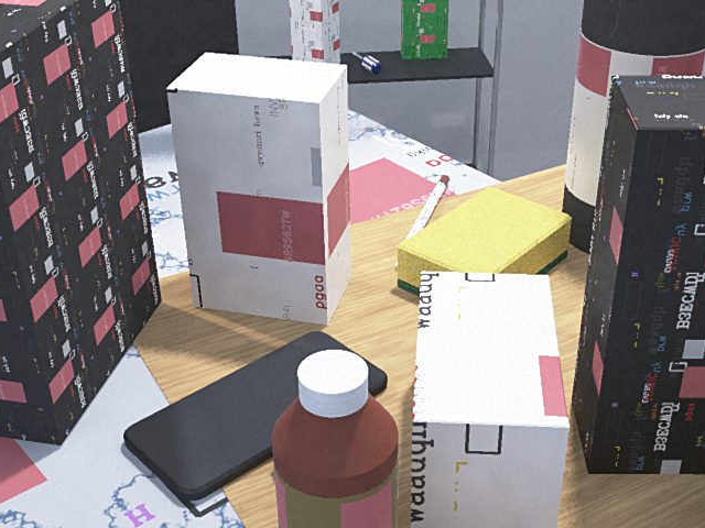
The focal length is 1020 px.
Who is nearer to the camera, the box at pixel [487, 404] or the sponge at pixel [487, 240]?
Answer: box
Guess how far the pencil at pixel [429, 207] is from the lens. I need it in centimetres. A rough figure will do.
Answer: 78
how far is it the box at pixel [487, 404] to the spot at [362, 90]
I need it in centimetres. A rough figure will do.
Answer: 219
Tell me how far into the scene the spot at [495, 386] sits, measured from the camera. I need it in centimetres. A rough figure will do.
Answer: 49
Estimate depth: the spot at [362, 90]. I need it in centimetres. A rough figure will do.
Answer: 261
